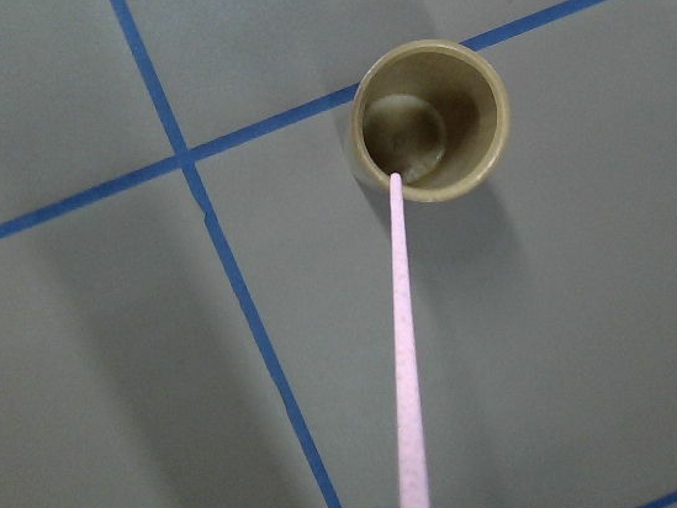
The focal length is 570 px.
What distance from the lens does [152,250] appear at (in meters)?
0.42

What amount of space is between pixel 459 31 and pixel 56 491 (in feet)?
1.50

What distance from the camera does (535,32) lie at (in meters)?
0.41

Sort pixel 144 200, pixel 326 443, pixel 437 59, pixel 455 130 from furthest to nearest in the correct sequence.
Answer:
1. pixel 326 443
2. pixel 144 200
3. pixel 455 130
4. pixel 437 59

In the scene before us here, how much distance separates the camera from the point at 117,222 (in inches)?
16.47

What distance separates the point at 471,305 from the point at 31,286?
0.33m

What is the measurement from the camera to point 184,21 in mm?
402

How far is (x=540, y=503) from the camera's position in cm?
45.6

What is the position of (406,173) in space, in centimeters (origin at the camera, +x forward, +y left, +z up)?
(41.0, -4.9, 5.9)

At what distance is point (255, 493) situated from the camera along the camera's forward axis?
44.8cm

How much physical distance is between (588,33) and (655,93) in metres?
0.07

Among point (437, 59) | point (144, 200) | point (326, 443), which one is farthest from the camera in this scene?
point (326, 443)

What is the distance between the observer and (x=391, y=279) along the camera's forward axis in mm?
431

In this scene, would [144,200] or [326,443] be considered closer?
[144,200]

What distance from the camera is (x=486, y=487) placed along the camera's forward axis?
453 millimetres

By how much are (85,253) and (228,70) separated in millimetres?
168

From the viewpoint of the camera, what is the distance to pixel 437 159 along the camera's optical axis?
0.41 meters

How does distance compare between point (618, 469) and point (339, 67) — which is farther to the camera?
point (618, 469)

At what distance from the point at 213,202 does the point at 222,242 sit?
0.097 ft

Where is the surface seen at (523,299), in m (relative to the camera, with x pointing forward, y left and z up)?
(0.435, -0.142, -0.035)

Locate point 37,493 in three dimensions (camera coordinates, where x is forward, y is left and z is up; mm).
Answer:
(442, 227, -181)

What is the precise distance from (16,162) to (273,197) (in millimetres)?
182

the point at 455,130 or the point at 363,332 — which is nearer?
the point at 455,130
